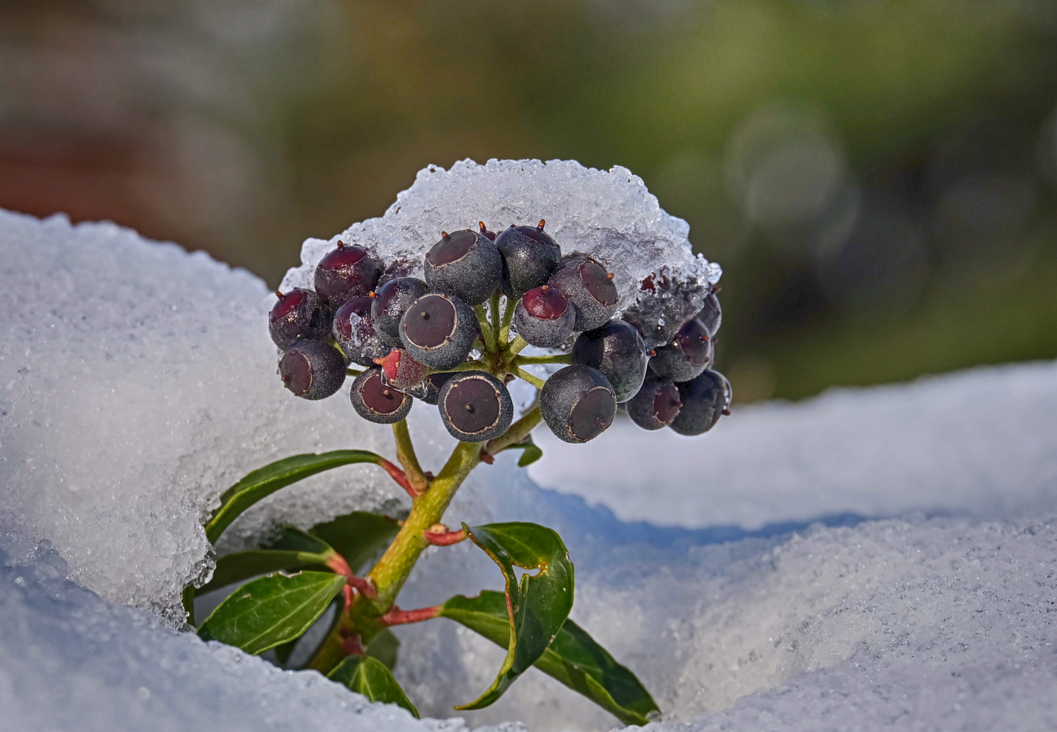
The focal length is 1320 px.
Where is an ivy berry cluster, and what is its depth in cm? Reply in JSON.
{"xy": [471, 325], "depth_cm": 13.5}
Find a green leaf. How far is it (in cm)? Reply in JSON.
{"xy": [562, 658], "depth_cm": 15.6}
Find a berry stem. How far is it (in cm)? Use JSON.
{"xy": [409, 457], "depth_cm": 15.2}
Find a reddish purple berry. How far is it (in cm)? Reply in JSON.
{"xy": [439, 330], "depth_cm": 13.3}
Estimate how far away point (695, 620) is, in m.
0.17
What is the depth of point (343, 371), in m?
0.15
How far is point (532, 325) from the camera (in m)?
0.13
